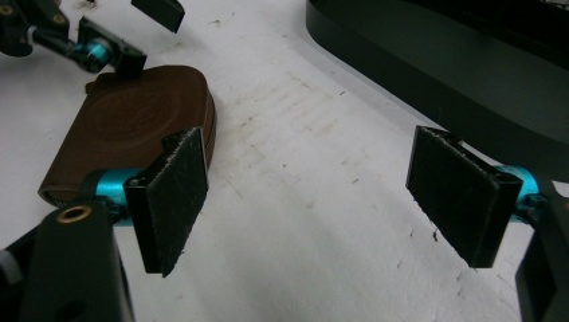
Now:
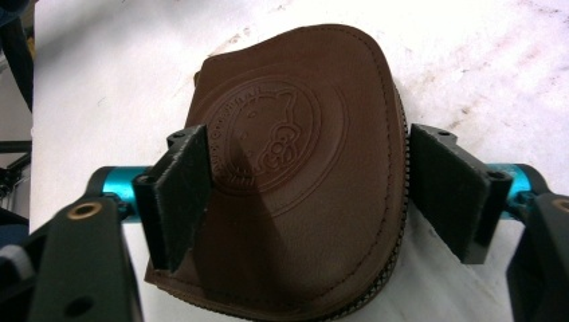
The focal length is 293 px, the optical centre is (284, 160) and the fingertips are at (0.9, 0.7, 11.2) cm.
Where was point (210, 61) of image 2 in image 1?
[102, 75]
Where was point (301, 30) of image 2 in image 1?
[166, 65]
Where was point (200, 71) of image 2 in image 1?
[94, 82]
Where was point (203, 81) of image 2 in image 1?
[95, 87]
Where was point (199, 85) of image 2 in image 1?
[92, 90]
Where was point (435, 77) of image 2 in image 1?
[241, 102]
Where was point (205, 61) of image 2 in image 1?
[99, 75]
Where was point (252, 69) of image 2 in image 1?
[132, 83]
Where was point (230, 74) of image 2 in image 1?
[116, 84]
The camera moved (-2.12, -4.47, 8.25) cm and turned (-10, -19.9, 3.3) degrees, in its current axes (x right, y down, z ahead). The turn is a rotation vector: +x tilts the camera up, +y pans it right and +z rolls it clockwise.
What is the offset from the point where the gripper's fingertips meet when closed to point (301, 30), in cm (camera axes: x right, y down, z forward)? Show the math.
In image 1: (166, 65)
Lens distortion: small
Without the rotation = (166, 65) rotated by (10, 19.9, -3.3) degrees = (263, 19)
Shift in x = 263 - 301 = -38 px
Pixels from centre = 263 - 284 = -21 px
Depth = (focal length * move right - pixels from centre * move ahead) / shift = (293 * (-2.12) - (-21) * 8.25) / (-38) = (-621.16 - (-173.25)) / (-38) = -447.91 / (-38) = 11.8 cm
Right of the camera = (x - centre x) * depth / focal length = (301 - 284) * 11.8 / 293 = 0.7 cm
Down from the camera = (y - centre y) * depth / focal length = (30 - 160) * 11.8 / 293 = -5.2 cm
Offset = (right, down, depth) - fingertips = (0.7, -5.2, 11.8) - (0.9, 0.7, 11.2) = (-0.2, -5.9, 0.6) cm
Is that point where the fingertips would close? no
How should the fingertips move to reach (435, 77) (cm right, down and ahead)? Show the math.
In image 1: (241, 102)
Lens distortion: small
Without the rotation = (241, 102) rotated by (10, 19.9, -3.3) degrees = (339, 45)
Shift in x = 339 - 435 = -96 px
Pixels from centre = 339 - 284 = 55 px
Depth = (focal length * move right - pixels from centre * move ahead) / shift = (293 * (-2.12) - 55 * 8.25) / (-96) = (-621.16 - 453.75) / (-96) = -1074.91 / (-96) = 11.2 cm
Right of the camera = (x - centre x) * depth / focal length = (435 - 284) * 11.2 / 293 = 5.8 cm
Down from the camera = (y - centre y) * depth / focal length = (77 - 160) * 11.2 / 293 = -3.2 cm
Offset = (right, down, depth) - fingertips = (5.8, -3.2, 11.2) - (0.9, 0.7, 11.2) = (4.9, -3.9, 0.0) cm
Is that point where the fingertips would close? no
